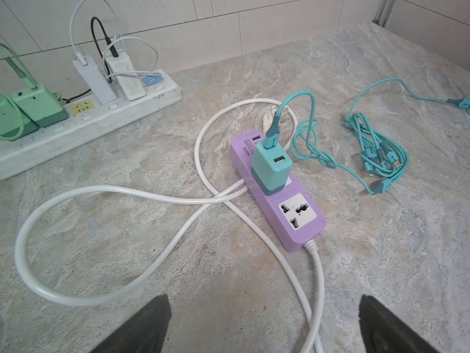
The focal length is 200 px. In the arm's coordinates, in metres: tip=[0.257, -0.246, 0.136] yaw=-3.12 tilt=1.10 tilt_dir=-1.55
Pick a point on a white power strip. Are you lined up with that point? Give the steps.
White power strip: pixel (104, 118)
Spot straight below the gripper: (262, 328)
Offset right in the picture ≈ -0.260 m
Offset up in the picture ≈ 0.278 m
Picture right, in the arm's axes = (cos(yaw), sin(yaw)) = (cos(-3.12), sin(-3.12)) = (-1.000, -0.022)
Picture up, in the arm's axes = (-sin(yaw), cos(yaw)) = (0.022, -1.000)
Move = offset right × picture right + offset up × picture up = -0.260 × (-1.000, -0.022) + 0.278 × (0.022, -1.000) = (0.266, -0.272) m
New position = tip + move = (0.257, -0.246) + (0.266, -0.272) = (0.523, -0.518) m
Length of the move = √(0.266² + (-0.272)²) = 0.380 m
Lined up (within 0.02 m)? 0.380 ≥ 0.02, so no
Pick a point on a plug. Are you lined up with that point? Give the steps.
Plug: pixel (271, 165)
Spot straight below the gripper: (262, 328)
Offset right in the picture ≈ 0.011 m
Offset up in the picture ≈ 0.122 m
Picture right, in the arm's axes = (cos(yaw), sin(yaw)) = (cos(-3.12), sin(-3.12)) = (-1.000, -0.022)
Picture up, in the arm's axes = (-sin(yaw), cos(yaw)) = (0.022, -1.000)
Move = offset right × picture right + offset up × picture up = 0.011 × (-1.000, -0.022) + 0.122 × (0.022, -1.000) = (-0.008, -0.122) m
New position = tip + move = (0.257, -0.246) + (-0.008, -0.122) = (0.249, -0.368) m
Length of the move = √((-0.008)² + (-0.122)²) = 0.122 m
Lined up (within 0.02 m)? 0.122 ≥ 0.02, so no
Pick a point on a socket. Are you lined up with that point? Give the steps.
Socket: pixel (297, 227)
Spot straight below the gripper: (262, 328)
Offset right in the picture ≈ 0.040 m
Offset up in the picture ≈ 0.085 m
Picture right, in the arm's axes = (cos(yaw), sin(yaw)) = (cos(-3.12), sin(-3.12)) = (-1.000, -0.022)
Picture up, in the arm's axes = (-sin(yaw), cos(yaw)) = (0.022, -1.000)
Move = offset right × picture right + offset up × picture up = 0.040 × (-1.000, -0.022) + 0.085 × (0.022, -1.000) = (-0.038, -0.086) m
New position = tip + move = (0.257, -0.246) + (-0.038, -0.086) = (0.219, -0.332) m
Length of the move = √((-0.038)² + (-0.086)²) = 0.094 m
Lined up (within 0.02 m)? 0.094 ≥ 0.02, so no
